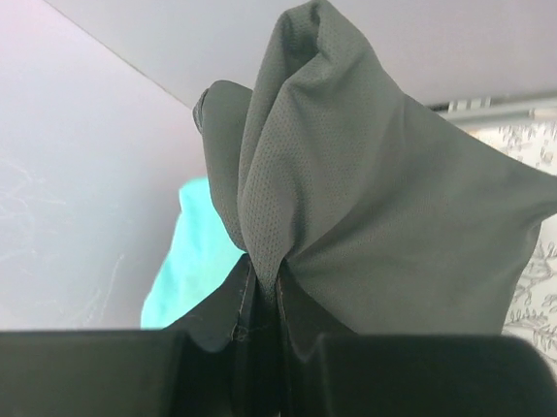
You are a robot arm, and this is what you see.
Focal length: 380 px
So how far away from us is the point at (291, 291) in this picture? Tell me briefly.
Depth: 10.2 cm.
Which one is closer to the lens, the point at (82, 32) or the point at (384, 217), in this image? Tell me briefly.
The point at (384, 217) is closest.
Is it the point at (212, 126) or the point at (174, 255) that's farther from the camera? Tell me briefly.
That would be the point at (174, 255).
When you look at this picture and think about how far things are from the camera, which would you say is nearer, the point at (251, 159) or the point at (222, 262)? Tell me briefly.
The point at (251, 159) is nearer the lens.
Please give distance of the point at (82, 32) from the point at (222, 262). Tell me briefly.
Approximately 29.7 cm.
